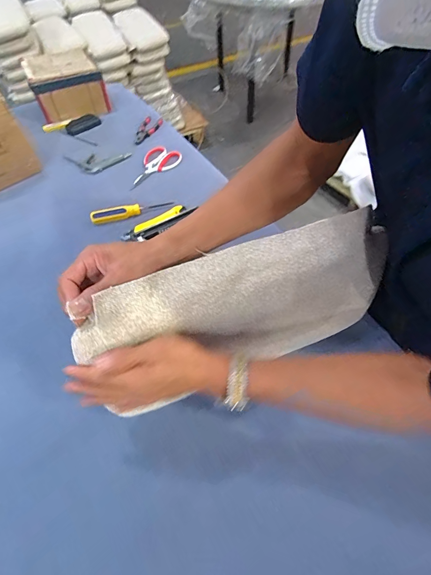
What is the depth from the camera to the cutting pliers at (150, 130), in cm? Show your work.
Opposite edges: (135, 144), (161, 118)
Real size parallel to the image plane ≈ 11.5 cm
Size in pixels = √((161 − 135)² + (144 − 118)²) = 37 px
Focal length ≈ 320 px
Distance = focal length × real size ÷ size in pixels = 320 × 11.5 ÷ 37 = 99.5 cm
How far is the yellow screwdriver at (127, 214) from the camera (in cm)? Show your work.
Opposite edges: (89, 218), (174, 203)
Real size parallel to the image plane ≈ 20.4 cm
Size in pixels = √((174 − 89)² + (218 − 203)²) = 86 px
Distance = focal length × real size ÷ size in pixels = 320 × 20.4 ÷ 86 = 75.9 cm
